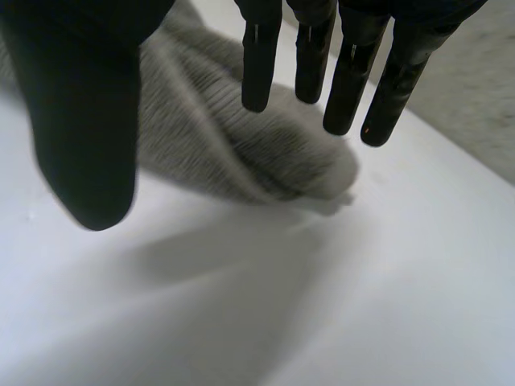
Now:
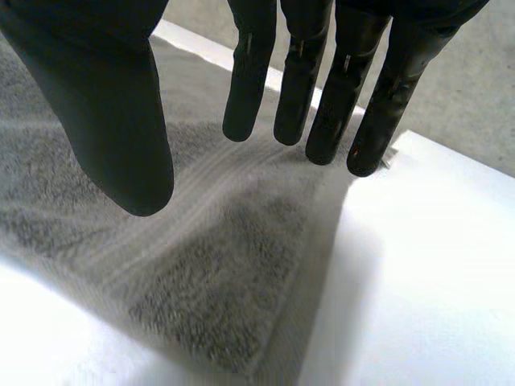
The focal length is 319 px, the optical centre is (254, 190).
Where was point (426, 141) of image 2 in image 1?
[509, 188]
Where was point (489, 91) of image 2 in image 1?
out of view
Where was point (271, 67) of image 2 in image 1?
hidden
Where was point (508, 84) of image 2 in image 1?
out of view
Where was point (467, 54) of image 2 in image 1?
out of view
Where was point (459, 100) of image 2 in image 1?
out of view
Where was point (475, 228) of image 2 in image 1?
out of view
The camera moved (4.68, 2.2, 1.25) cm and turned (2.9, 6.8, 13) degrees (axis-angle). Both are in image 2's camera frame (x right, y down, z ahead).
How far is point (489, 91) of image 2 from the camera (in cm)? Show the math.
In image 1: out of view, so can't triangulate
Estimated depth: about 48.1 cm
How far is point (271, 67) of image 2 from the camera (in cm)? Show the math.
In image 1: hidden, so can't triangulate
Estimated depth: about 66.6 cm
